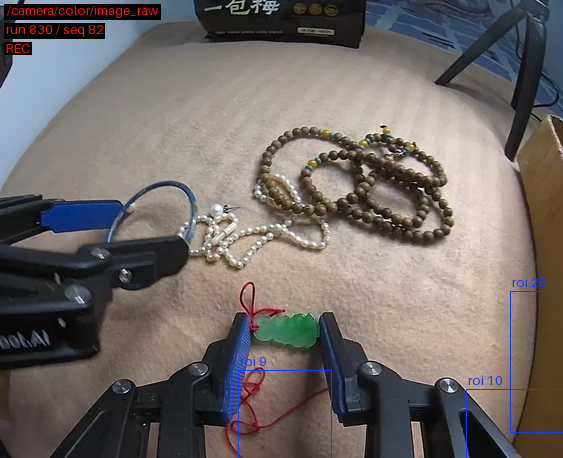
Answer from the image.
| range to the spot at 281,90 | 22 cm. |
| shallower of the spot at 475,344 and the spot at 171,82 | The spot at 475,344. |
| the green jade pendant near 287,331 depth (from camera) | 11 cm. |
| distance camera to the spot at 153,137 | 20 cm. |
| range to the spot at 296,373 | 11 cm. |
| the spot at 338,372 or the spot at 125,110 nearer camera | The spot at 338,372. |
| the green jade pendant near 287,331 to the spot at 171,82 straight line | 30 cm. |
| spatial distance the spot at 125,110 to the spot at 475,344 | 38 cm. |
